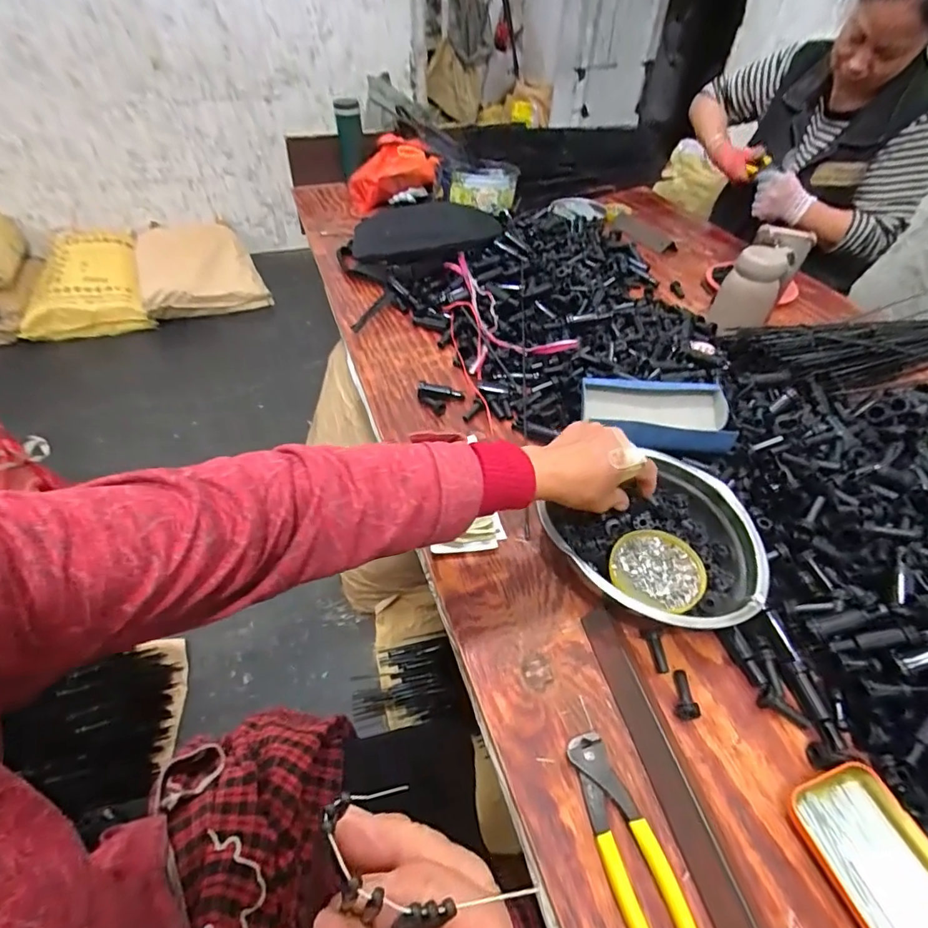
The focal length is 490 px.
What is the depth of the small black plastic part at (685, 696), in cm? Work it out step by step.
Opposite edges: (674, 671), (693, 720)
Real size ≈ 4.4 cm
Size in pixels = sqrt((693 - 674)^2 + (720 - 671)^2) = 53 px
Distance = focal length * real size / size in pixels = 490 * 4.4 / 53 = 40.7 cm
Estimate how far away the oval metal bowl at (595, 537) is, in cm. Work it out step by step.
Opposite edges: (549, 540), (762, 540)
Real size ≈ 20.7 cm
Size in pixels = 762 - 549 = 213 px
Distance = focal length * real size / size in pixels = 490 * 20.7 / 213 = 47.6 cm
